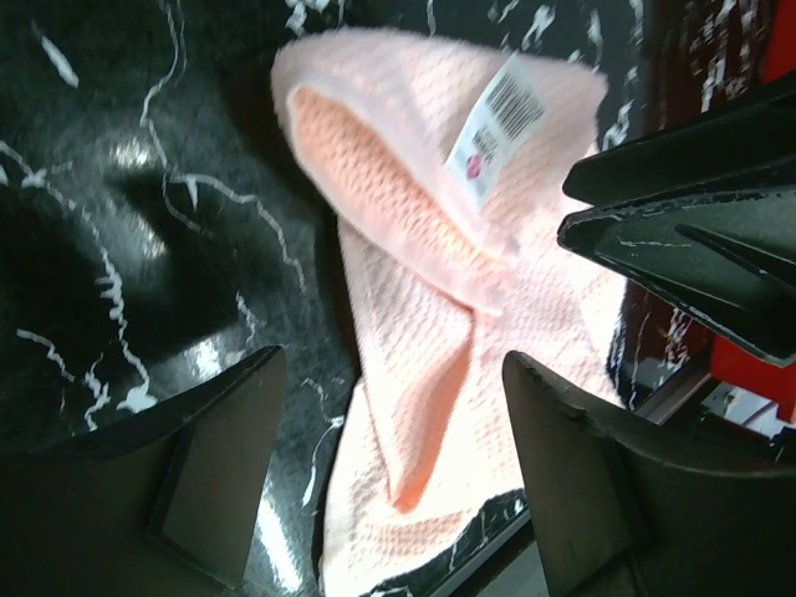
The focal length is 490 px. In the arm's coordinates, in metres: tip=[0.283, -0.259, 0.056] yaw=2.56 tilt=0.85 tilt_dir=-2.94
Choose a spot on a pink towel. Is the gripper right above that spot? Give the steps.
Pink towel: at (457, 285)
Where the gripper would land: (317, 323)
Error right in the picture ≈ 0.048 m
Error up in the picture ≈ 0.012 m
Picture right, in the arm's axes = (cos(yaw), sin(yaw)) = (cos(2.56), sin(2.56)) = (-0.836, 0.549)
Picture up, in the arm's axes = (-sin(yaw), cos(yaw)) = (-0.549, -0.836)
Move = error right × picture right + error up × picture up = 0.048 × (-0.836, 0.549) + 0.012 × (-0.549, -0.836) = (-0.047, 0.016) m
New position = tip + move = (0.283, -0.259) + (-0.047, 0.016) = (0.236, -0.243) m
Distance to move = √((-0.047)² + 0.016²) = 0.050 m
Lined up (within 0.02 m)? 0.050 ≥ 0.02, so no
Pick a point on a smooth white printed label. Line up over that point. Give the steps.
Smooth white printed label: at (506, 111)
Where the gripper would land: (317, 323)
Error right in the picture ≈ 0.067 m
Error up in the picture ≈ 0.078 m
Picture right, in the arm's axes = (cos(yaw), sin(yaw)) = (cos(2.56), sin(2.56)) = (-0.836, 0.549)
Picture up, in the arm's axes = (-sin(yaw), cos(yaw)) = (-0.549, -0.836)
Move = error right × picture right + error up × picture up = 0.067 × (-0.836, 0.549) + 0.078 × (-0.549, -0.836) = (-0.099, -0.028) m
New position = tip + move = (0.283, -0.259) + (-0.099, -0.028) = (0.184, -0.287) m
Distance to move = √((-0.099)² + (-0.028)²) = 0.103 m
Lined up before the move (within 0.02 m)? 0.103 ≥ 0.02, so no
